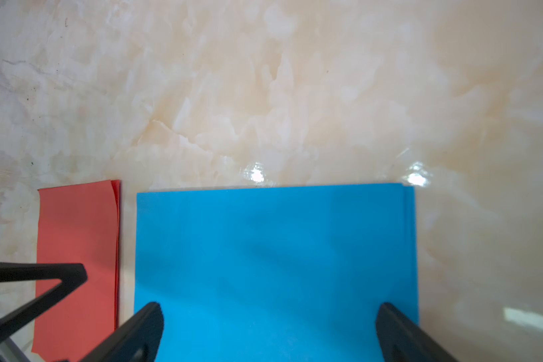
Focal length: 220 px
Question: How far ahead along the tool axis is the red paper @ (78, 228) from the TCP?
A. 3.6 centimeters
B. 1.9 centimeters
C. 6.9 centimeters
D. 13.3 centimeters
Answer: D

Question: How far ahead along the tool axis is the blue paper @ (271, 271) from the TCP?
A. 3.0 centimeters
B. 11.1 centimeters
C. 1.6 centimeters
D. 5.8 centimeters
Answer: A

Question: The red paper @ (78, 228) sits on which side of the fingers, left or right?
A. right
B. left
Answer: B

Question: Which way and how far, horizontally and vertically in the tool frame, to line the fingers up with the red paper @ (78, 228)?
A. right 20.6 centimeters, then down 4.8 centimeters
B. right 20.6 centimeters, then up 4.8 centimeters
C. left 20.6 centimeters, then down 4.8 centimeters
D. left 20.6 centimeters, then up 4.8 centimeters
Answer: C

